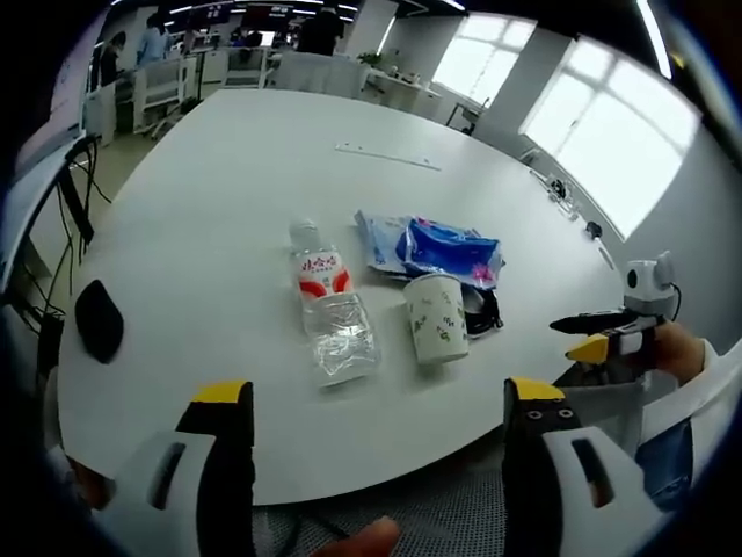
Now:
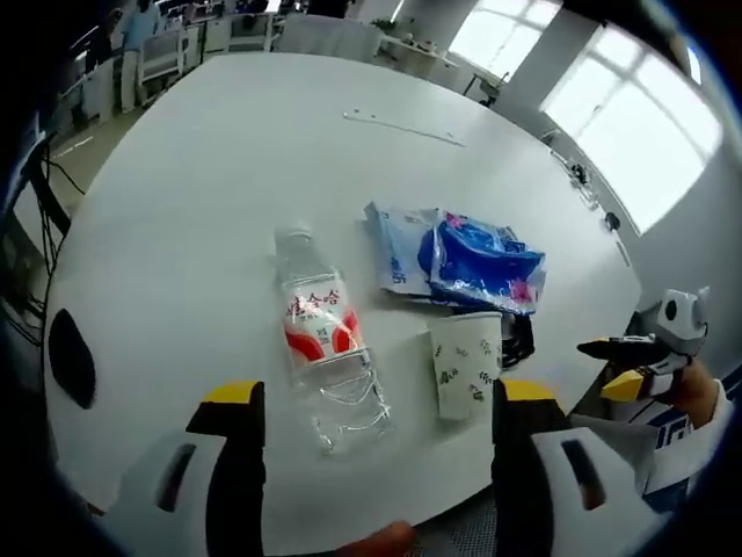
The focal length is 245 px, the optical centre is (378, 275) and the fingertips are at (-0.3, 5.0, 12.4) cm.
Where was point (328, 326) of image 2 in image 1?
[330, 276]
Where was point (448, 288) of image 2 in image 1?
[419, 268]
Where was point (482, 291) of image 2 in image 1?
[448, 271]
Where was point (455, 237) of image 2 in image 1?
[423, 232]
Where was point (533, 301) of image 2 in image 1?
[494, 279]
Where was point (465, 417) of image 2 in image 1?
[437, 357]
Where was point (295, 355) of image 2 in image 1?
[305, 296]
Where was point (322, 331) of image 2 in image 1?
[325, 280]
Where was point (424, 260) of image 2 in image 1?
[400, 250]
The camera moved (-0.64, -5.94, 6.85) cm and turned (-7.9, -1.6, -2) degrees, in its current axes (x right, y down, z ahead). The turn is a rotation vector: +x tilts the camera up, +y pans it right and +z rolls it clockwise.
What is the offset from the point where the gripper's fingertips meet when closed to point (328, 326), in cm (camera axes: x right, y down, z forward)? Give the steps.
Same point in image 1: (330, 276)
Lens distortion: small
Without the rotation = (330, 276) rotated by (7.9, 1.6, 2) degrees = (337, 241)
Shift in y = 241 - 326 = -85 px
Pixels from centre = 241 - 275 = -34 px
Depth = (focal length * move down - pixels from centre * move ahead) / shift = (245 * (-5.94) - (-34) * 6.85) / (-85) = (-1455.3 - (-232.9)) / (-85) = -1222.4 / (-85) = 14.4 cm
Right of the camera ≈ -3.1 cm
Down from the camera ≈ 3.1 cm
From the fingertips = (right, down, depth) - fingertips = (-3.1, 3.1, 14.4) - (-0.3, 5.0, 12.4) = (-2.8, -1.9, 2.0) cm
Would the fingertips close on that exact spot? no
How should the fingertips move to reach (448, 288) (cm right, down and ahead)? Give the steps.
Same point in image 1: (419, 268)
Lens distortion: small
Without the rotation = (419, 268) rotated by (7.9, 1.6, 2) degrees = (427, 235)
Shift in y = 235 - 288 = -53 px
Pixels from centre = 235 - 275 = -40 px
Depth = (focal length * move down - pixels from centre * move ahead) / shift = (245 * (-5.94) - (-40) * 6.85) / (-53) = (-1455.3 - (-274)) / (-53) = -1181.3 / (-53) = 22.3 cm
Right of the camera ≈ 6.5 cm
Down from the camera ≈ 1.2 cm
From the fingertips = (right, down, depth) - fingertips = (6.5, 1.2, 22.3) - (-0.3, 5.0, 12.4) = (6.8, -3.8, 9.9) cm
Would the fingertips close on that exact spot? no
